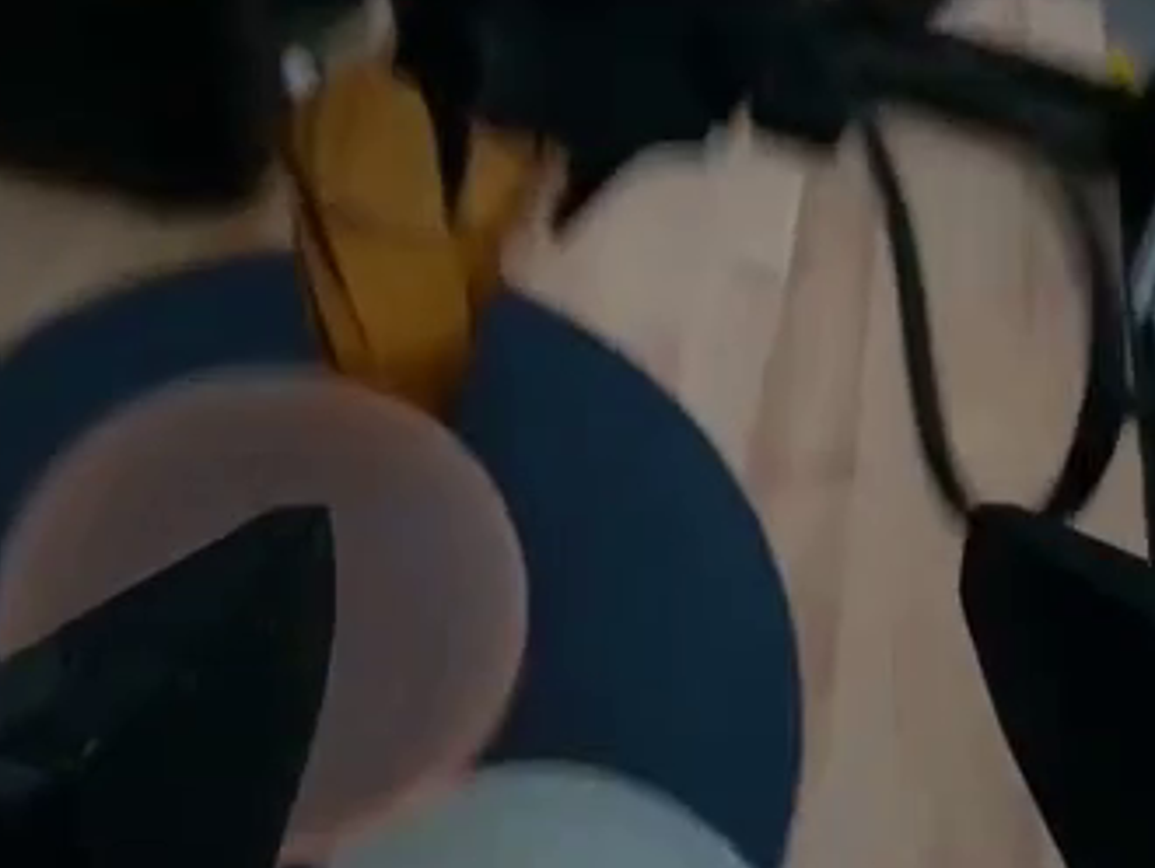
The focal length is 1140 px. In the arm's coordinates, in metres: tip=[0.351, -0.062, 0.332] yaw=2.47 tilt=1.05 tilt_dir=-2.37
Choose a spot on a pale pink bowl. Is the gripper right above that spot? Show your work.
Pale pink bowl: pixel (246, 442)
Where the gripper would land: below the picture
Error right in the picture ≈ -0.076 m
Error up in the picture ≈ 0.204 m
Picture right, in the arm's axes = (cos(yaw), sin(yaw)) = (cos(2.47), sin(2.47)) = (-0.783, 0.622)
Picture up, in the arm's axes = (-sin(yaw), cos(yaw)) = (-0.622, -0.783)
Move = error right × picture right + error up × picture up = -0.076 × (-0.783, 0.622) + 0.204 × (-0.622, -0.783) = (-0.067, -0.207) m
Goal = tip + move = (0.351, -0.062) + (-0.067, -0.207) = (0.284, -0.269) m
Distance to move = √((-0.067)² + (-0.207)²) = 0.218 m
Lined up (within 0.02 m)? 0.218 ≥ 0.02, so no
